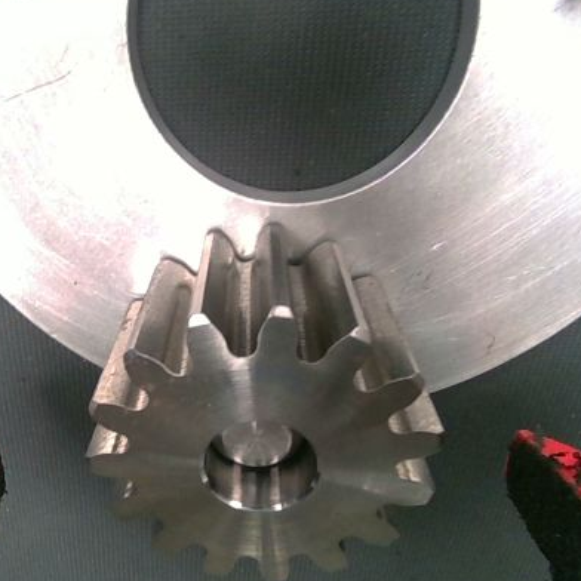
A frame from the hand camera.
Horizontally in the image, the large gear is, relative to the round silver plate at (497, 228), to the left.
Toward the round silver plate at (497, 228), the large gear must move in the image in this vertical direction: up.
